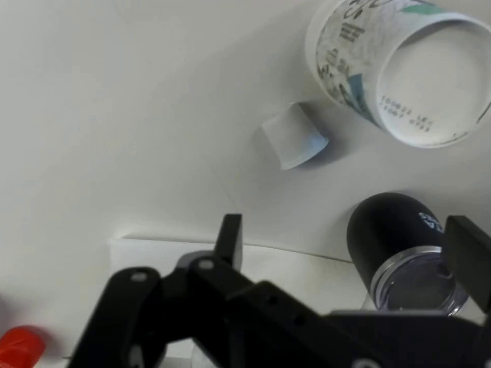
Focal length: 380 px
* **width across the small white cup seen at column 296, row 139:** 41 mm.
* **depth to the small white cup seen at column 296, row 139:** 319 mm.
* **the black tumbler seen at column 394, row 226 distance to camera:** 332 mm.
